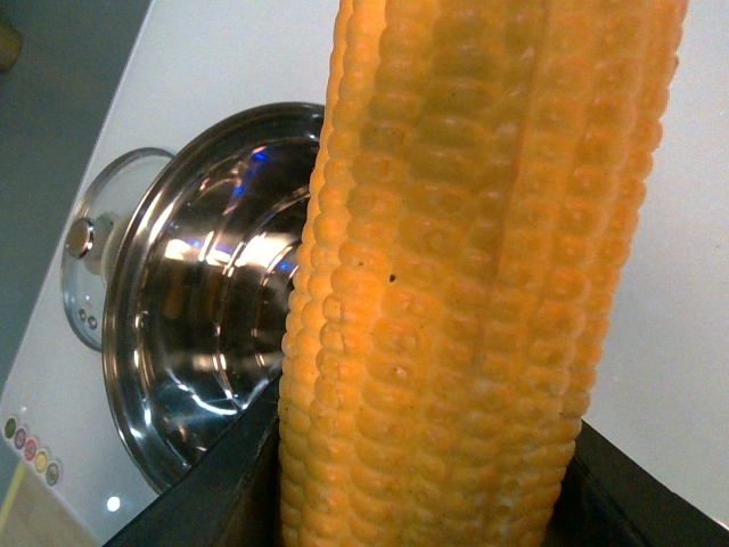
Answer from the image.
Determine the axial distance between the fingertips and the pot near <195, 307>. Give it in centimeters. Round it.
The pot near <195, 307> is 22 centimeters ahead.

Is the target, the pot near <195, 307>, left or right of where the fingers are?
Looks like left.

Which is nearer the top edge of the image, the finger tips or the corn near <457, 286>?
The corn near <457, 286> is nearer the top of the image than the finger tips.

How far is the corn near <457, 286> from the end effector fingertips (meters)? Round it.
0.05 meters from the fingertips.

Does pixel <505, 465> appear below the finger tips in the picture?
Yes.

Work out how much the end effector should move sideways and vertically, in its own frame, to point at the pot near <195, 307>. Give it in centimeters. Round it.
Go 14 centimeters left and 13 centimeters down.

